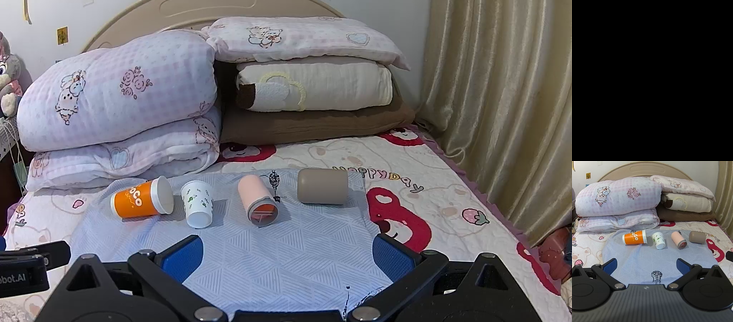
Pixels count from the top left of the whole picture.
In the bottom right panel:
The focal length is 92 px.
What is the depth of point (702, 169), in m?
0.838
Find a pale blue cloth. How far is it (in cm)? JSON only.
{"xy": [644, 259], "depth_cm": 46.5}
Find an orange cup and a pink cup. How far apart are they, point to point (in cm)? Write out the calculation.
Orange cup: at (634, 238), depth ≈ 50.5 cm
Pink cup: at (678, 240), depth ≈ 50.2 cm
Difference across the image ≈ 25.0 cm
Depth difference = 50.5 − 50.2 = 0.3 cm
Straight-line distance = √(difference across the image² + depth difference²) = √(25.0² + 0.3²) = 25.0 cm
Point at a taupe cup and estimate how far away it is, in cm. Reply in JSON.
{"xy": [697, 237], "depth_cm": 51.9}
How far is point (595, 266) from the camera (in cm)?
8.5
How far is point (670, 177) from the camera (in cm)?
89.7
